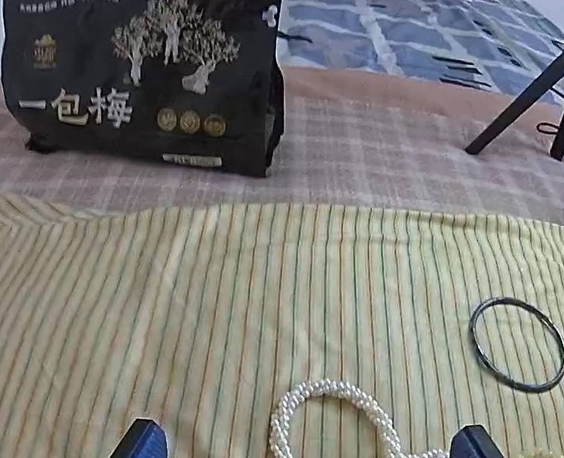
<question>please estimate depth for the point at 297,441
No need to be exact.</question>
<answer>Approximately 21 centimeters.</answer>
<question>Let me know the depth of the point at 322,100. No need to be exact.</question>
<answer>Roughly 47 centimeters.</answer>
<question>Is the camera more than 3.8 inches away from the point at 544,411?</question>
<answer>yes</answer>
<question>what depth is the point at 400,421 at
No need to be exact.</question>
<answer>Around 22 centimeters.</answer>
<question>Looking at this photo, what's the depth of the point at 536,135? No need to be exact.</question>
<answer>It's 48 centimeters away.</answer>
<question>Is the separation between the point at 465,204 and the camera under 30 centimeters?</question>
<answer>no</answer>
